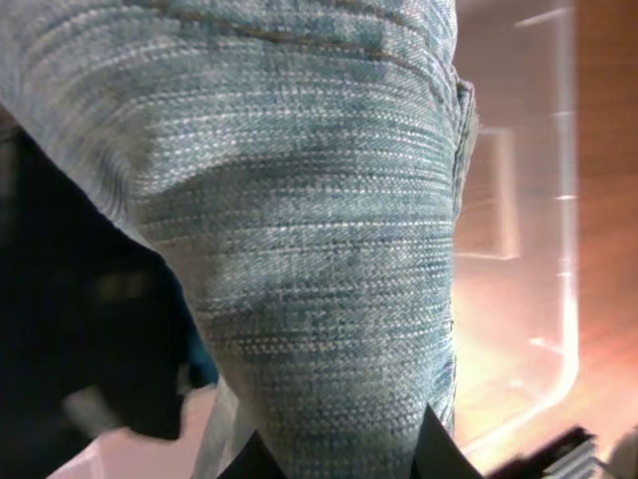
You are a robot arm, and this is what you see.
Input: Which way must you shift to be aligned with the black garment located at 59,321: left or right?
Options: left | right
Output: left
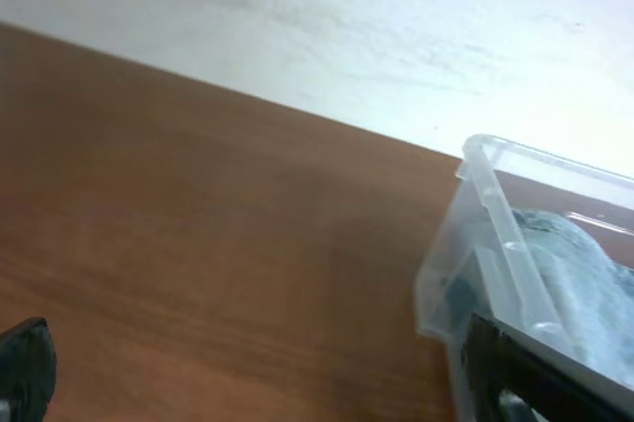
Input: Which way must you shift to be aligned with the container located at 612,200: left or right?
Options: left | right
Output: right
